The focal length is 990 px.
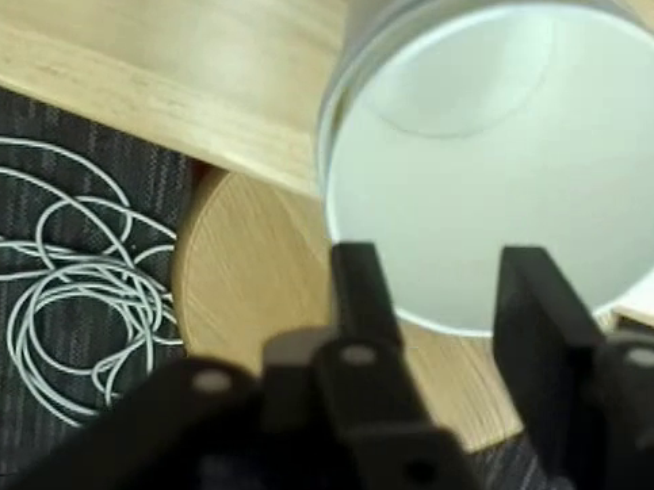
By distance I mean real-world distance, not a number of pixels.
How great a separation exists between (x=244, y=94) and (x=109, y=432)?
0.222 m

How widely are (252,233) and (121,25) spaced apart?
39.2cm

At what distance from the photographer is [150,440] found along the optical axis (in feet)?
0.350

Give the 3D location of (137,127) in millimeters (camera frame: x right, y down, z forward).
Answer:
(-63, -39, 325)

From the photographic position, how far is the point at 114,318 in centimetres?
151.5

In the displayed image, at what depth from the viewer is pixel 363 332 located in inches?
5.38

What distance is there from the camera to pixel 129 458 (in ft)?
0.339

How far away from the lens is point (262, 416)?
12.1cm

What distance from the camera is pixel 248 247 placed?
69.9 cm

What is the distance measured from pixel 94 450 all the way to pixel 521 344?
3.11 inches

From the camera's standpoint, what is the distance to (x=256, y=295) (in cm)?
72.0

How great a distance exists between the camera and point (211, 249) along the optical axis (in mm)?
698

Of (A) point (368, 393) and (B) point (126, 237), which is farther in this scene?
(B) point (126, 237)

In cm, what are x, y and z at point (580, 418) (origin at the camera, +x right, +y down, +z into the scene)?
(3.4, 2.3, 13.6)

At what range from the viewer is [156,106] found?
32.0cm

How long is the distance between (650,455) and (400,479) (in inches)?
1.11

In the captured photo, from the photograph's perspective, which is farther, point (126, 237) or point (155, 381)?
point (126, 237)

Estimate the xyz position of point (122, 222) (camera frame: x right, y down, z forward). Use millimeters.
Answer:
(-298, -33, 1429)

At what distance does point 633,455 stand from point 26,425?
1624 millimetres

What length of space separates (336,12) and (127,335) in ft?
4.206
